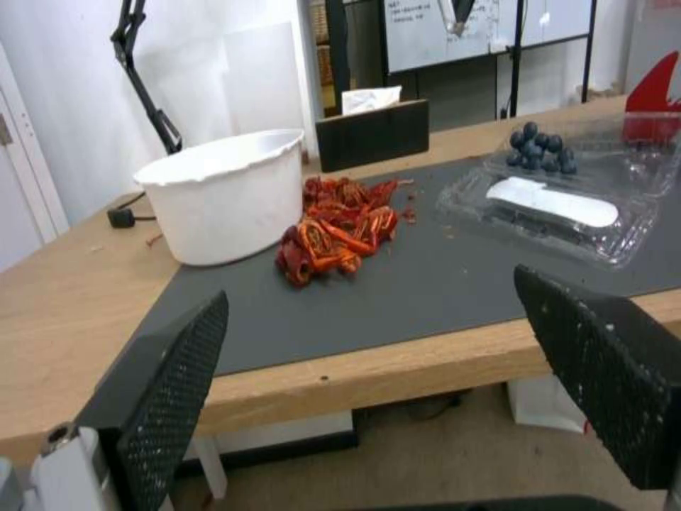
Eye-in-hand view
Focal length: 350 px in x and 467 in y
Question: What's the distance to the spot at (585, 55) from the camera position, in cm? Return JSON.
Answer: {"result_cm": 264.1}

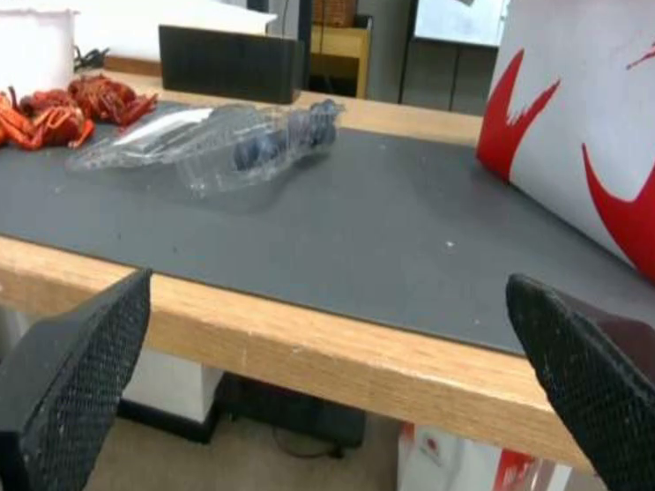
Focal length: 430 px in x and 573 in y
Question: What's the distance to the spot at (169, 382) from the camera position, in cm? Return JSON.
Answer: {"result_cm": 113.5}

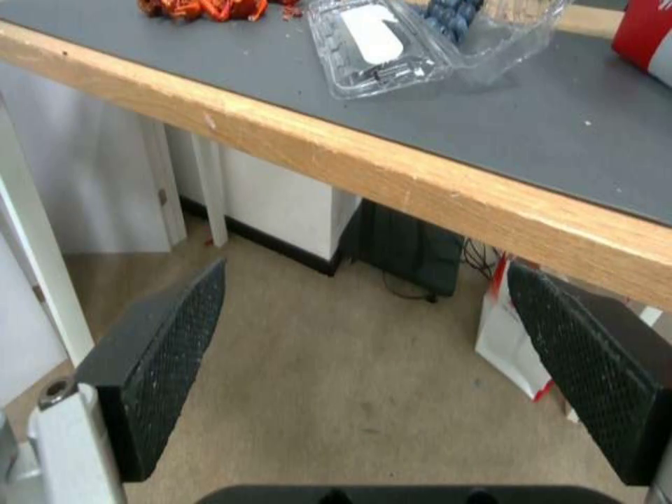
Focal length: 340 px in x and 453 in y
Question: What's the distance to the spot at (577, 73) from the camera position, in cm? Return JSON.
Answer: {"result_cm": 36.0}

